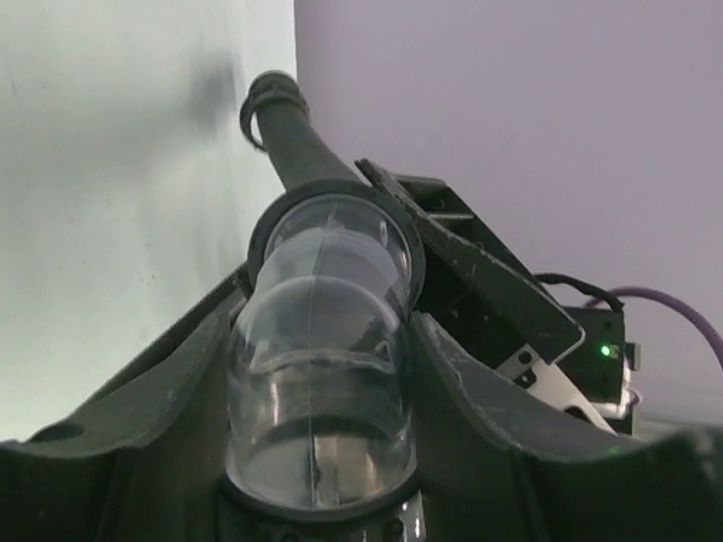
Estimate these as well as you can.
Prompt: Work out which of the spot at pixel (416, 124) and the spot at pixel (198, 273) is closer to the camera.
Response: spot at pixel (198, 273)

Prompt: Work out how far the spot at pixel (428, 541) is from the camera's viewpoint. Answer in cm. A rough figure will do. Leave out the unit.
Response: 12

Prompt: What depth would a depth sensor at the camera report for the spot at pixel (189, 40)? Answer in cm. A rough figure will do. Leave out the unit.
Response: 48

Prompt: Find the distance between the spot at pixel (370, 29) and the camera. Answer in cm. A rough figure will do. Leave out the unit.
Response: 77

